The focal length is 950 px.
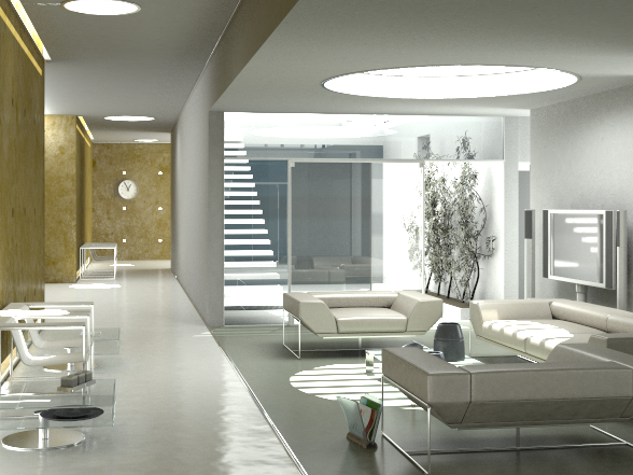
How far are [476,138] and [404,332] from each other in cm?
393

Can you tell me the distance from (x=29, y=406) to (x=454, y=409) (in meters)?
2.52

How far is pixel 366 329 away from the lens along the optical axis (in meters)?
9.51

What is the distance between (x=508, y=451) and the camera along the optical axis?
5944mm

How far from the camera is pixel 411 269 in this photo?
12432mm

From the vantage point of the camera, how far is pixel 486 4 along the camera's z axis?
5.67 meters

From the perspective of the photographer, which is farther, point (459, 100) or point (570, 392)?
point (459, 100)

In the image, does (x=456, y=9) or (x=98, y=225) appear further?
(x=98, y=225)

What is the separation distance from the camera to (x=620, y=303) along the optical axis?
908 cm

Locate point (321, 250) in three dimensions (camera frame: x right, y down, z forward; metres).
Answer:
(0.06, 0.16, 12.19)

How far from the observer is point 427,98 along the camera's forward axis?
413 inches

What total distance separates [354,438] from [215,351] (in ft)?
13.0

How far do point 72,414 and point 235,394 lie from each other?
1851 mm

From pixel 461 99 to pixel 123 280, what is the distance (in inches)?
415

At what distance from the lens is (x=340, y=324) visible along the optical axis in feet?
31.1

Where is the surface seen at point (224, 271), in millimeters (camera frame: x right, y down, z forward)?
(-1161, 433, 12006)

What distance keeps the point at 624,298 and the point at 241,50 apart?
4244 millimetres

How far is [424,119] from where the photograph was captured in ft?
40.8

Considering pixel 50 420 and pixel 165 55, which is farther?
pixel 165 55

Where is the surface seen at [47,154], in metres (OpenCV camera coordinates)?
(-5.25, -1.62, 18.42)

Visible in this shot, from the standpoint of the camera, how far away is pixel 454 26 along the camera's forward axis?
634cm

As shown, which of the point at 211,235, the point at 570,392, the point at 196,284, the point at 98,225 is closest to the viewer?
the point at 570,392

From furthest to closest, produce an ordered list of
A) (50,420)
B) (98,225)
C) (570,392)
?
1. (98,225)
2. (50,420)
3. (570,392)
